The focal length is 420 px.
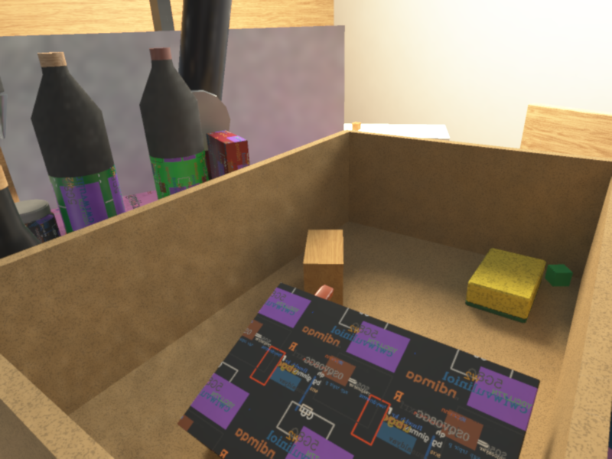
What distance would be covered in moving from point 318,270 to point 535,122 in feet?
5.029

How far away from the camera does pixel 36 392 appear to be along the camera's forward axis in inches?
8.07

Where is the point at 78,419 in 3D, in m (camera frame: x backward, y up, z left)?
(-0.393, -0.179, 0.214)

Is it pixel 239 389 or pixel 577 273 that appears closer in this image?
pixel 239 389

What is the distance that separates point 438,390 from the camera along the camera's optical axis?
0.947ft

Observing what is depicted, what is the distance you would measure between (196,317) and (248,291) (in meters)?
0.089

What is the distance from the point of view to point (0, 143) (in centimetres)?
81.0

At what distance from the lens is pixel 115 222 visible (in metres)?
0.393

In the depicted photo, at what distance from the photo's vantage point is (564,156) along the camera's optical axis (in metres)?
0.536

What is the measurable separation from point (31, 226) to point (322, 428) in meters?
0.510

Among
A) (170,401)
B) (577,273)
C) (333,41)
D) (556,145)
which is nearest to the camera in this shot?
(170,401)

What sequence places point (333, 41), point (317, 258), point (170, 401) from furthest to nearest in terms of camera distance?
point (333, 41) → point (317, 258) → point (170, 401)

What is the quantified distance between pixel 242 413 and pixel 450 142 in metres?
0.481

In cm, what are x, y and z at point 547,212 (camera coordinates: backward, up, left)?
(-57.3, 2.4, -33.1)

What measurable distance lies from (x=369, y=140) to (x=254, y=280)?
30.1 cm

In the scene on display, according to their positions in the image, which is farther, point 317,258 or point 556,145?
point 556,145

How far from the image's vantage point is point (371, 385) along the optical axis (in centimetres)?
30.3

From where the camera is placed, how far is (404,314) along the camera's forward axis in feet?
1.705

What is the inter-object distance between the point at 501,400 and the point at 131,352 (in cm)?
35.5

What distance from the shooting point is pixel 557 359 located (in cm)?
44.3

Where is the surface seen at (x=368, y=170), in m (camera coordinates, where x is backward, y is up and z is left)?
(-0.714, 0.101, -0.107)

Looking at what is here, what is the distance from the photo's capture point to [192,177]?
671 millimetres

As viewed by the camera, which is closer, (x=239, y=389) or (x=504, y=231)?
(x=239, y=389)
